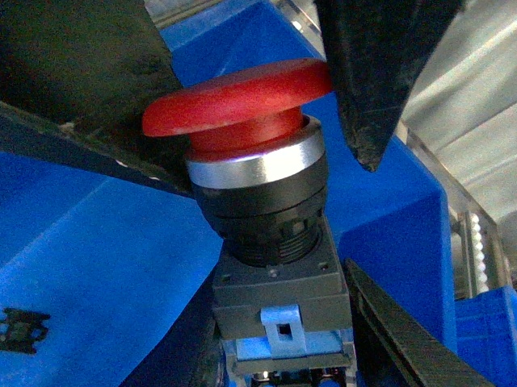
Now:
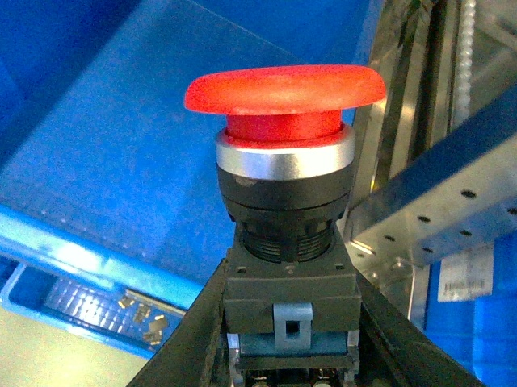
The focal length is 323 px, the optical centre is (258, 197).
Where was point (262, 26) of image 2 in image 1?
hidden
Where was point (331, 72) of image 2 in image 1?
moved
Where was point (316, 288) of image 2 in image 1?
moved
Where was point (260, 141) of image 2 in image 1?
moved
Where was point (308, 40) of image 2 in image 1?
hidden
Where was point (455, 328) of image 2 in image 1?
out of view
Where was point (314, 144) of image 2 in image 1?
moved
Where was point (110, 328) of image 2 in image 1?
out of view
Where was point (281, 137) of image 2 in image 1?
moved
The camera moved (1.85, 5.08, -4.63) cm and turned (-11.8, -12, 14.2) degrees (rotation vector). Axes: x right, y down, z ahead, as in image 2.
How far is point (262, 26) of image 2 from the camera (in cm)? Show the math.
Same point in image 1: hidden, so can't triangulate
Estimated depth ≈ 49.2 cm
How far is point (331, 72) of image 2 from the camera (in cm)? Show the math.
Same point in image 1: it moved, so can't triangulate
Estimated depth ≈ 6.4 cm
